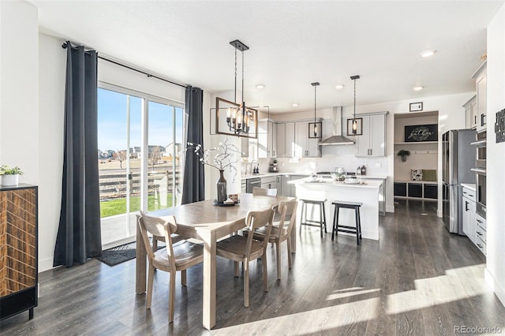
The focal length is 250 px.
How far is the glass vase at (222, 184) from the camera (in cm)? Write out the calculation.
Edge pixels: (222, 169), (221, 204)
Real size ~ 40.9 cm
Apparent size = sqrt((222 - 221)**2 + (204 - 169)**2) = 35 px
Depth = focal length * real size / apparent size = 250 * 40.9 / 35 = 292.1 cm
